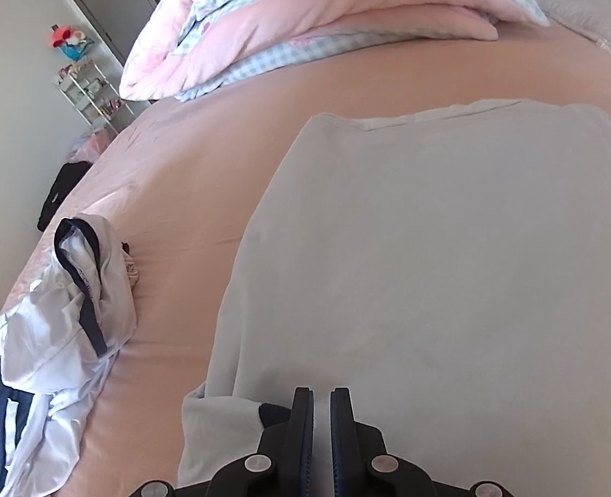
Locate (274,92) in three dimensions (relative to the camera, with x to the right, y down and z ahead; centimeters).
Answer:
(-6.1, -29.8, 58.5)

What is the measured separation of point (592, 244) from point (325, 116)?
25.7 cm

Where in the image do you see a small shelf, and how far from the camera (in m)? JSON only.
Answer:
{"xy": [92, 90], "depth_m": 2.044}

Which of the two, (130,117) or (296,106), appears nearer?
(296,106)

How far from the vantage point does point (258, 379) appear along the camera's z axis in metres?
0.152

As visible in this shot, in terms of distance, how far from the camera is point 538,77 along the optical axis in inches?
12.40

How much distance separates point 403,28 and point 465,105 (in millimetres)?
327

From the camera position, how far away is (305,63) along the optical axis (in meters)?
0.664

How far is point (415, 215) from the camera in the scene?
0.683ft

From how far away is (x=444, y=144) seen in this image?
260mm

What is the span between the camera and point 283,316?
17.9 centimetres

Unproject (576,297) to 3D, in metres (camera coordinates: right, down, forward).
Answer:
(0.120, 0.016, 0.112)

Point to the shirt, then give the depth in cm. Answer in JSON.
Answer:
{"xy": [489, 286], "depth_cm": 14.5}

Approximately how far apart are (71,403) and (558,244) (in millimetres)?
405

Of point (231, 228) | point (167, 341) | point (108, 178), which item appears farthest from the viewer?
point (108, 178)

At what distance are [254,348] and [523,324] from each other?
0.130m

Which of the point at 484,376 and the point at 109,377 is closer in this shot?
the point at 484,376

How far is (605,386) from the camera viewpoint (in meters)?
0.080

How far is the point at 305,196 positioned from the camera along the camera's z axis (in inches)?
9.66
